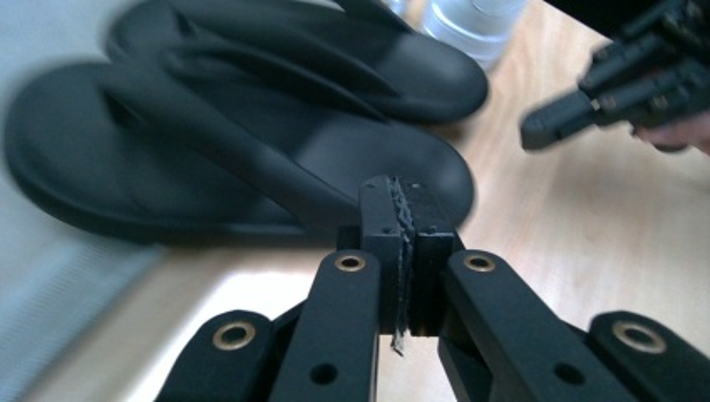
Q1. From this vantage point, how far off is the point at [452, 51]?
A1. 292 millimeters

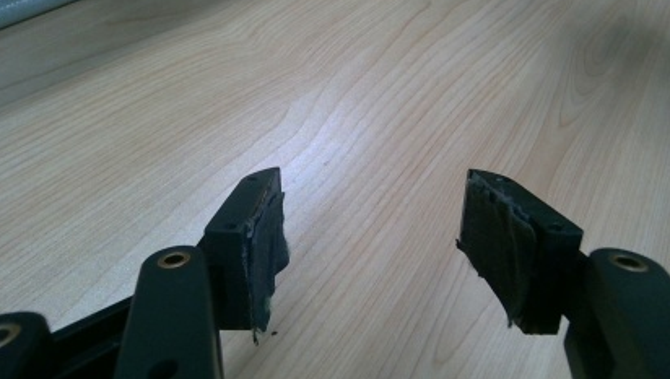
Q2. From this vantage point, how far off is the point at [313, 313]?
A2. 145 millimeters

